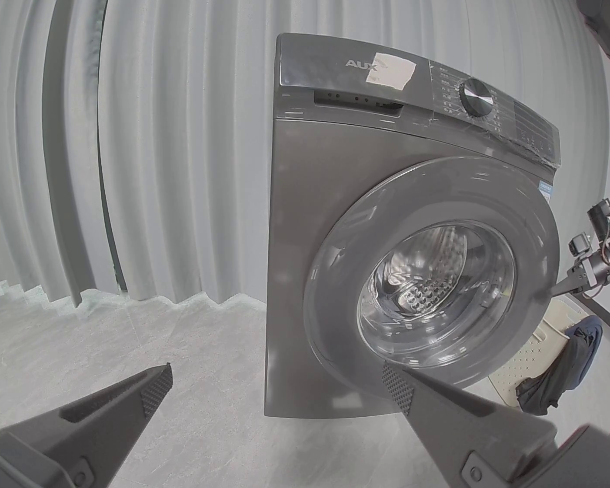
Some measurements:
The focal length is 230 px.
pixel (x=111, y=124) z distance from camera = 61.5 centimetres.
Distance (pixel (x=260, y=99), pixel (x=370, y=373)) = 86.9 centimetres.
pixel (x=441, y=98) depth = 26.8 centimetres.
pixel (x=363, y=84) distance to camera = 25.5 centimetres.
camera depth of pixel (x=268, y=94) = 69.1 centimetres.
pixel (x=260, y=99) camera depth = 70.0 centimetres.
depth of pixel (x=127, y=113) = 64.3 centimetres.
